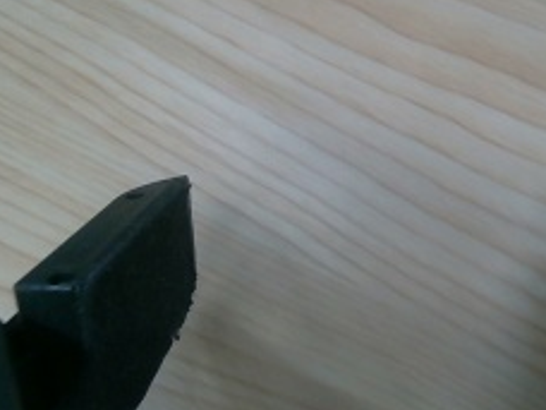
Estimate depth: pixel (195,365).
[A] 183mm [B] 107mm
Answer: B
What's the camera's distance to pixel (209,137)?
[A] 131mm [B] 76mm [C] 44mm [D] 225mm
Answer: A
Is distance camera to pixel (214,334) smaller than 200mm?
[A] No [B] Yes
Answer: B
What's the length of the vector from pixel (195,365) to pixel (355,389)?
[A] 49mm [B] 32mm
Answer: B
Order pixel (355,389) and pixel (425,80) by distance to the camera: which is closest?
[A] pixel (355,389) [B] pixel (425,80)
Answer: A
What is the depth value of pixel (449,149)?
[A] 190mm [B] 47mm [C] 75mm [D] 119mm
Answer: D
